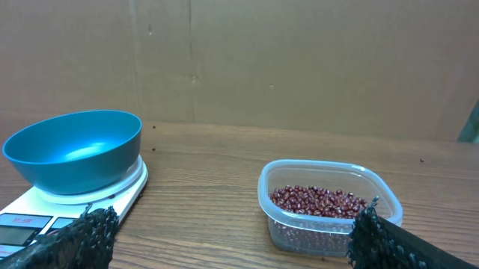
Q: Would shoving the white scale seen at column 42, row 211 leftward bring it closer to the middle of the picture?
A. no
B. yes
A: A. no
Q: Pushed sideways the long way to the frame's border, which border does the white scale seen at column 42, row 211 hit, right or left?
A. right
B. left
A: A. right
